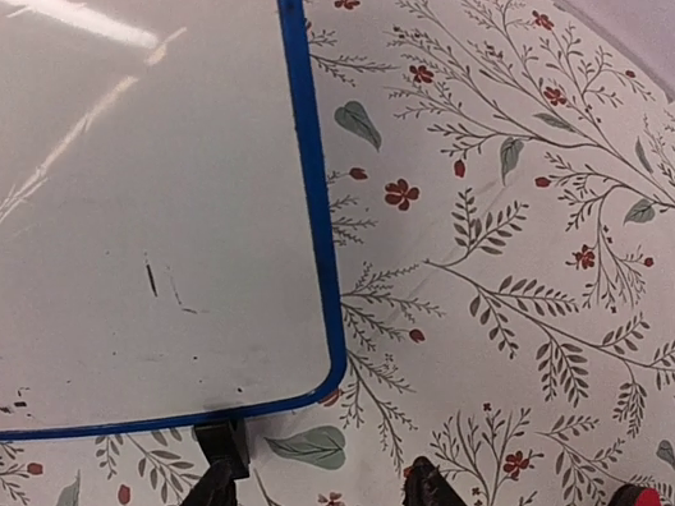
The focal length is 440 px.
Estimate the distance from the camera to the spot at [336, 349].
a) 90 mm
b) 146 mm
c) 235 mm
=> b
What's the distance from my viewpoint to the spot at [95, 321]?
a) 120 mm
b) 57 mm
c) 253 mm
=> a
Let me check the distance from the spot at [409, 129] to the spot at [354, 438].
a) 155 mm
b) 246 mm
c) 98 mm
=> a
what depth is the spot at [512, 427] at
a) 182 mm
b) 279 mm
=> a
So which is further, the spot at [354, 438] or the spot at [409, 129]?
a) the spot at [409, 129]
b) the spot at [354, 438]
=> a
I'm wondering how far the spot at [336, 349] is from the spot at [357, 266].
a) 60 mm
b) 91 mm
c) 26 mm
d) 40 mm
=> a
